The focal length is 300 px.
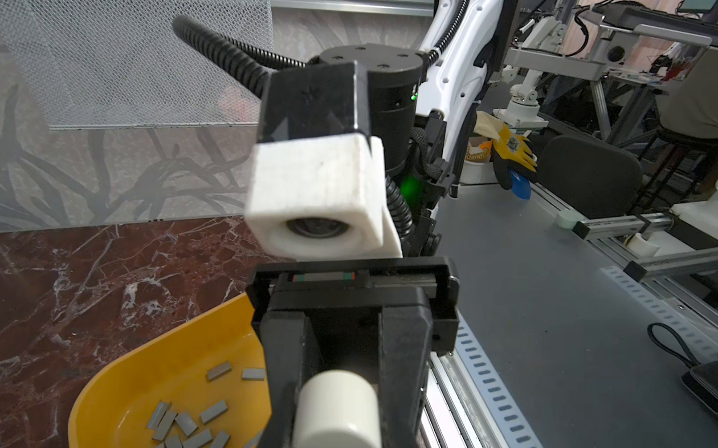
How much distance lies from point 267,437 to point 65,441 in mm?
406

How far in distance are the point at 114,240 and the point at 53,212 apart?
8.16 inches

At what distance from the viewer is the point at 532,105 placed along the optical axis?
119.9 centimetres

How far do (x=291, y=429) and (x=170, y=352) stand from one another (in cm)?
35.3

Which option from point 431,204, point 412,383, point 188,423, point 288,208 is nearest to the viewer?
point 288,208

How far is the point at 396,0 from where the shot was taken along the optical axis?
1.826 feet

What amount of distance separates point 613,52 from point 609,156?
80.0cm

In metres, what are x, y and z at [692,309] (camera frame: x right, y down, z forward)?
(0.577, 0.140, 0.557)

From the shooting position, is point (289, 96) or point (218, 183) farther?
point (218, 183)

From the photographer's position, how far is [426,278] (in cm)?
14.2

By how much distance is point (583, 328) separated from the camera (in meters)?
0.494

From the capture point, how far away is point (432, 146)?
25.7 cm

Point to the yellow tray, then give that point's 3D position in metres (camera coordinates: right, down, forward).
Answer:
(156, 360), at (-0.237, 0.148, 0.332)

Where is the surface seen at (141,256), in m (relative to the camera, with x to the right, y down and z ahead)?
(-0.388, 0.055, 0.509)

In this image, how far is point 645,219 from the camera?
0.728 m

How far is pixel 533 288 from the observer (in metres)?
0.554

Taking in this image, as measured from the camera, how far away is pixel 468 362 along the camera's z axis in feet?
1.393

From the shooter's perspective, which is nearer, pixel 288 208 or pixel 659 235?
pixel 288 208
